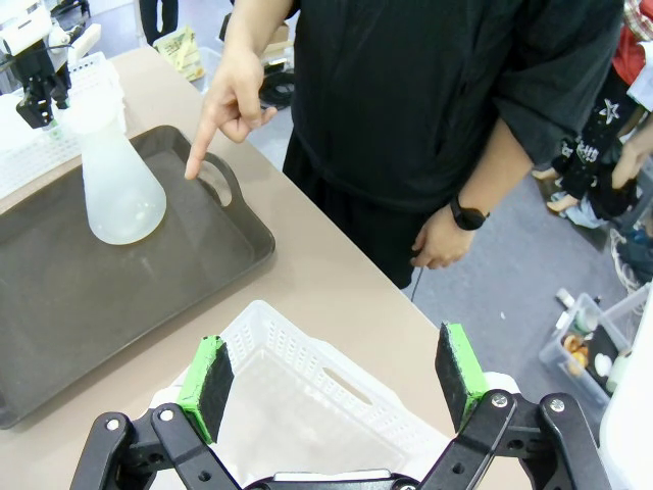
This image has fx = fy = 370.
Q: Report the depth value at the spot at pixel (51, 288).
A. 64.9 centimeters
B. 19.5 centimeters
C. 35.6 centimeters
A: C
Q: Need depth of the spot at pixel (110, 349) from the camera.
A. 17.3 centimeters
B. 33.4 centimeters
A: B
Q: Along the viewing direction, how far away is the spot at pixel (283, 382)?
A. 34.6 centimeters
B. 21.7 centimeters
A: A
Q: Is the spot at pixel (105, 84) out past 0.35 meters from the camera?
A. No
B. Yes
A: B
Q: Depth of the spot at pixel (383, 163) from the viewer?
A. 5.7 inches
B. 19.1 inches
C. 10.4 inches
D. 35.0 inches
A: B
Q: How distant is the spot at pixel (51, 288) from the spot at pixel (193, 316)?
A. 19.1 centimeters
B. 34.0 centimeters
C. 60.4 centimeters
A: A
